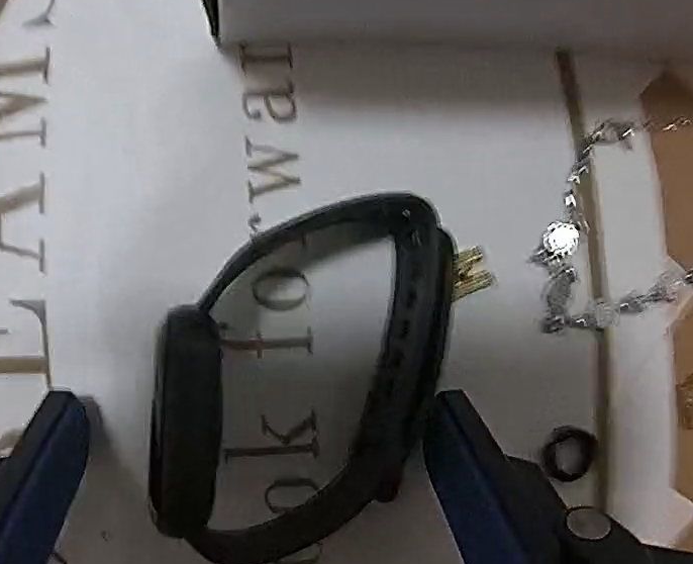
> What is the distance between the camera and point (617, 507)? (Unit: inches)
5.4 inches.
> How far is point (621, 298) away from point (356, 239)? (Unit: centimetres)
6.8 centimetres.
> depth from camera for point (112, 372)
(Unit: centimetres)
11.9 centimetres.
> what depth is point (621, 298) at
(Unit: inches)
5.5 inches.
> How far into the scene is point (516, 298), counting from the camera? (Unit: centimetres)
13.6 centimetres.
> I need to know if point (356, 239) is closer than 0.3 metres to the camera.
Yes.
